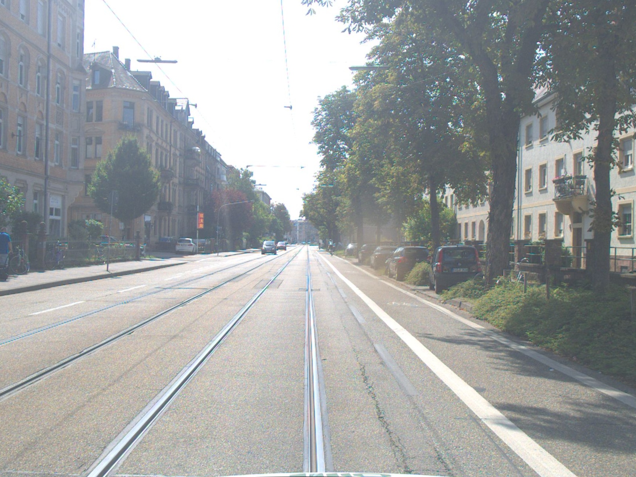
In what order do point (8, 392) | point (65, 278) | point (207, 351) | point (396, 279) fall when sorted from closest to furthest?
point (8, 392) < point (207, 351) < point (65, 278) < point (396, 279)

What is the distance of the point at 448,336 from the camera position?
11.2m

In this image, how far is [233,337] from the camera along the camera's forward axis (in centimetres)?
1051

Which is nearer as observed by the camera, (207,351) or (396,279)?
(207,351)

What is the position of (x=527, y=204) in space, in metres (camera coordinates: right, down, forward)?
(14.38, -2.24, 44.31)

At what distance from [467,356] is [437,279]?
477 inches

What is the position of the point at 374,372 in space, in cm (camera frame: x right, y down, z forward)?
(69, 155, 779)

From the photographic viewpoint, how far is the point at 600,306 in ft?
32.3

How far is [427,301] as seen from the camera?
60.4ft

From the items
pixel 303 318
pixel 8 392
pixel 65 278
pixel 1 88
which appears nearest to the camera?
pixel 8 392

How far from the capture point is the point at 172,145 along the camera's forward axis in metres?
78.5

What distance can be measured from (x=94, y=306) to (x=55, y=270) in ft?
44.7

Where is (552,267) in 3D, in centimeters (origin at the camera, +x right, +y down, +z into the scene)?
(855, 99, 2357)

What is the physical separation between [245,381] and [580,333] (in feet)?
17.8

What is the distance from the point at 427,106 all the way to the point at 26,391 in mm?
23697

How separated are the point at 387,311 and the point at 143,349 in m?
7.19

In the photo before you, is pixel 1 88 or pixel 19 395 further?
pixel 1 88

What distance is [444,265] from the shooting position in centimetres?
2109

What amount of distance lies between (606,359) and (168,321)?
751 centimetres

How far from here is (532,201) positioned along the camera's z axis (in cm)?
4347

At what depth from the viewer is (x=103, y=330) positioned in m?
10.9

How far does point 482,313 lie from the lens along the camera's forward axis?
1424 cm

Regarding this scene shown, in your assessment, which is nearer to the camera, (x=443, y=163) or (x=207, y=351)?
(x=207, y=351)
